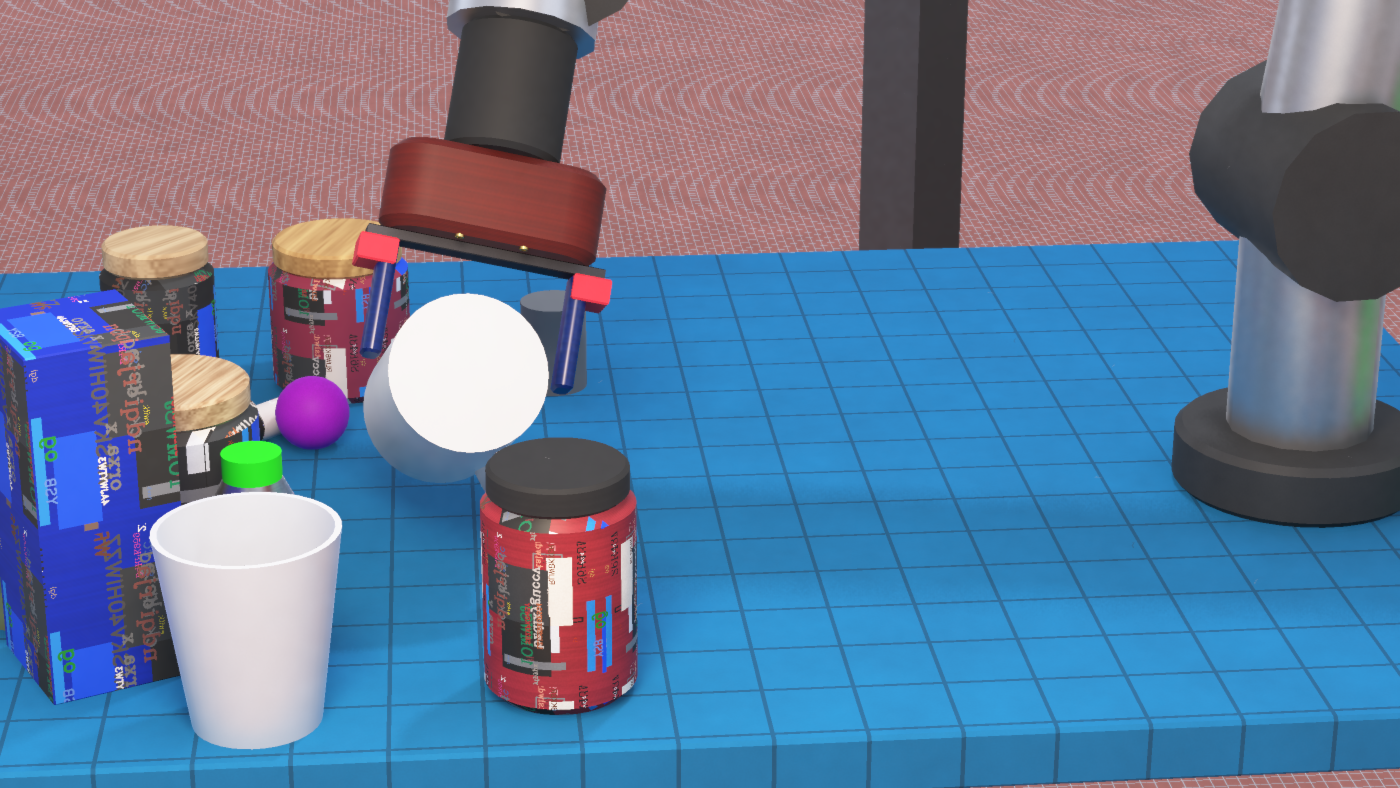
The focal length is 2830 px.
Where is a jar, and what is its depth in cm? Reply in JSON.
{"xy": [559, 575], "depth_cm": 130.2}
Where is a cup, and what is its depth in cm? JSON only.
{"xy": [250, 612], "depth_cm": 126.7}
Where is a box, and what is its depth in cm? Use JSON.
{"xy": [85, 492], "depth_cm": 131.5}
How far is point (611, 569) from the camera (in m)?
1.312
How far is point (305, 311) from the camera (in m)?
1.686
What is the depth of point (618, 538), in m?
1.311
